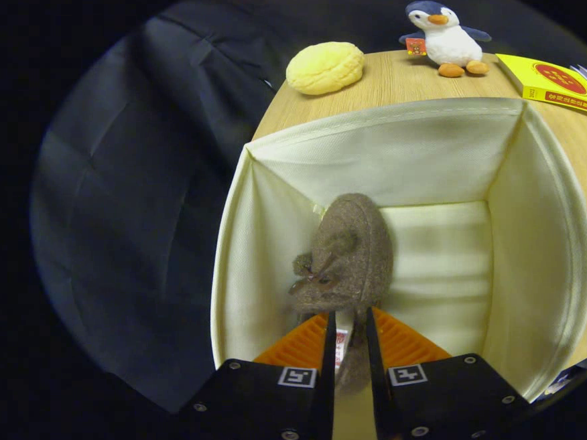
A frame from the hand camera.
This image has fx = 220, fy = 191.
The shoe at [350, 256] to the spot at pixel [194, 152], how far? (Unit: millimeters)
I get 803 millimeters.

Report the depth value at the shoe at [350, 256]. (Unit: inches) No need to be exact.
Close to 7 inches.

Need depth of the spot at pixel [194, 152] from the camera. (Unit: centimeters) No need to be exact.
Its depth is about 76 centimeters.

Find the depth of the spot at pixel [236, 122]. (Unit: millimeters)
Looks like 843 millimeters.

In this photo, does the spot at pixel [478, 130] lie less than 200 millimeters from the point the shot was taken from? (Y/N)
Y

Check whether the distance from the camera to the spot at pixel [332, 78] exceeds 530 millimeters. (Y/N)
N

